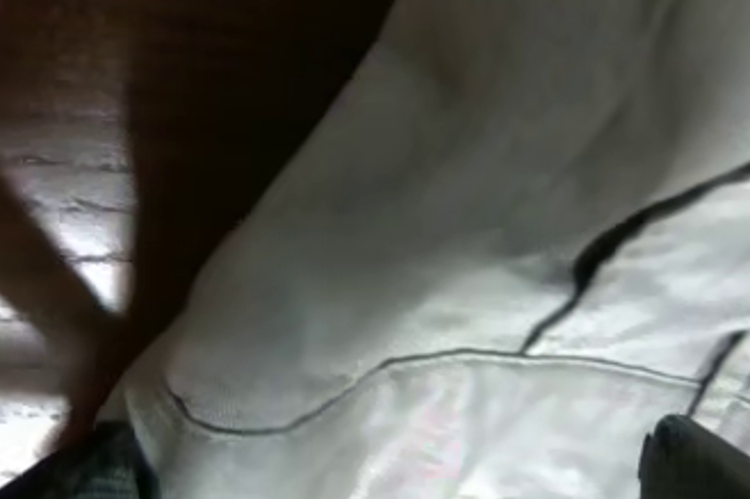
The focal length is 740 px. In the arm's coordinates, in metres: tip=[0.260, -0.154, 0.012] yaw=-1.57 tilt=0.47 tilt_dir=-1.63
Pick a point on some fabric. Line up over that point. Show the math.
Fabric: pixel (714, 128)
Spot straight below the gripper: (352, 404)
Offset right in the image ≈ 0.043 m
Offset up in the image ≈ 0.040 m
Image right, in the arm's axes = (cos(yaw), sin(yaw)) = (cos(-1.57), sin(-1.57)) = (0.001, -1.000)
Image up, in the arm's axes = (-sin(yaw), cos(yaw)) = (1.000, 0.001)
Move = offset right * image right + offset up * image up = 0.043 * (0.001, -1.000) + 0.040 * (1.000, 0.001) = (0.040, -0.043) m
New position = tip + move = (0.260, -0.154) + (0.040, -0.043) = (0.300, -0.197) m
Distance to move = sqrt(0.040^2 + (-0.043)^2) = 0.059 m
Lined up before moving (within 0.02 m)? 0.059 >= 0.02, so no
